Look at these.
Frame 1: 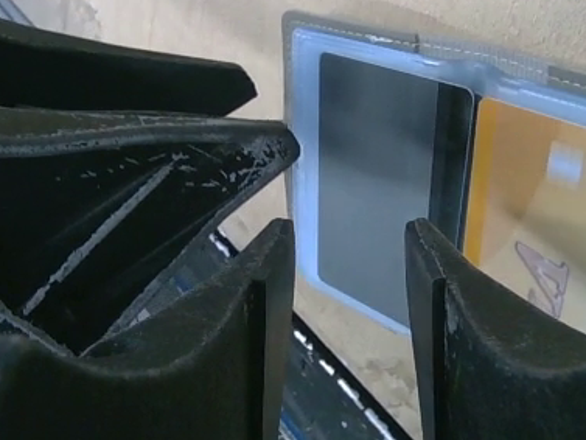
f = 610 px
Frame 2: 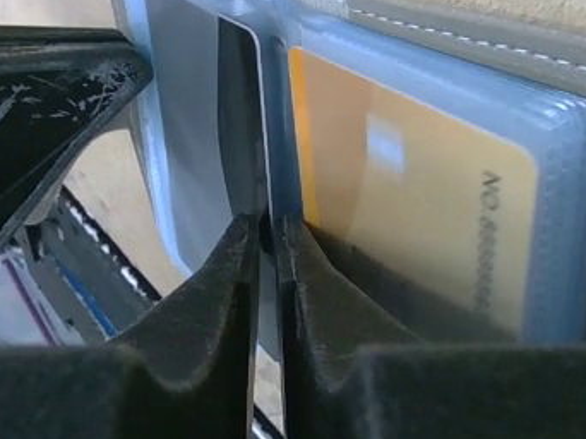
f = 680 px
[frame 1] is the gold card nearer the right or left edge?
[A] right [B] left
A
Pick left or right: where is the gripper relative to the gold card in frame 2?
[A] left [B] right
A
